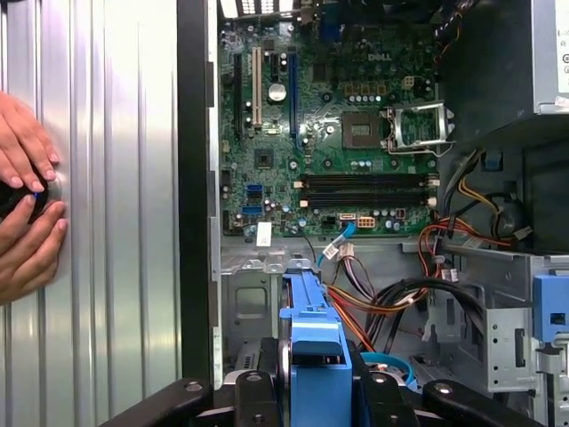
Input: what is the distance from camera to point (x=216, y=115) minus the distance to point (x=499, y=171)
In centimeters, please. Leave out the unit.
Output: -16.3
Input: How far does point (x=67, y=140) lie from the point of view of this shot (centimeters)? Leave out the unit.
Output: 40.7
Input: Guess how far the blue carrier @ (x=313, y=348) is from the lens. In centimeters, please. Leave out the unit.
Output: 12.1
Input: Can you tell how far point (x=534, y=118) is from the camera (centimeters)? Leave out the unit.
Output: 26.9
